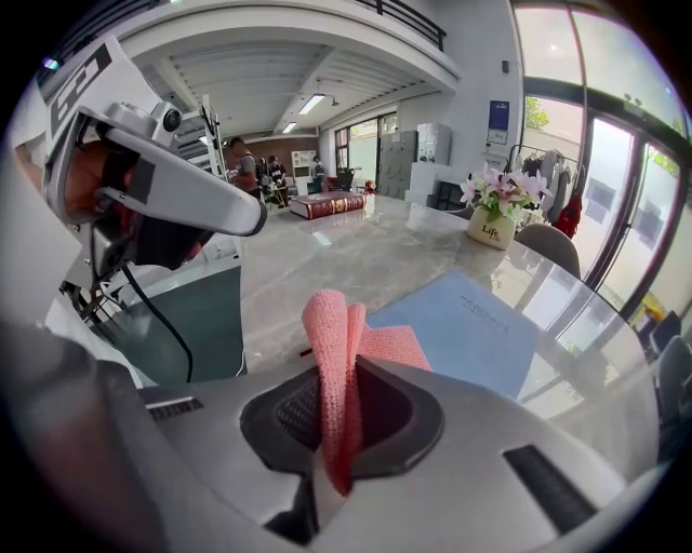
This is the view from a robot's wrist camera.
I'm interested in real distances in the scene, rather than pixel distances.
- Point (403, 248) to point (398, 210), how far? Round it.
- Roughly 0.31 meters
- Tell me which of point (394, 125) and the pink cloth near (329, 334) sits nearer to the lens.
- The pink cloth near (329, 334)
